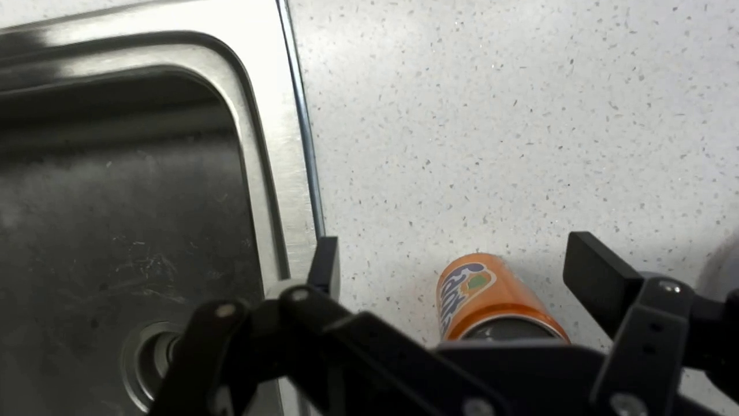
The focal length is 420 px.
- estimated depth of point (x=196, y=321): 0.105 meters
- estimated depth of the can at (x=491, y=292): 0.204 meters
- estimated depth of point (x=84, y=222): 0.425 meters
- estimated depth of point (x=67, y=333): 0.440 meters
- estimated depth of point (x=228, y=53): 0.281 meters
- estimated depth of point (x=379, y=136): 0.282 meters
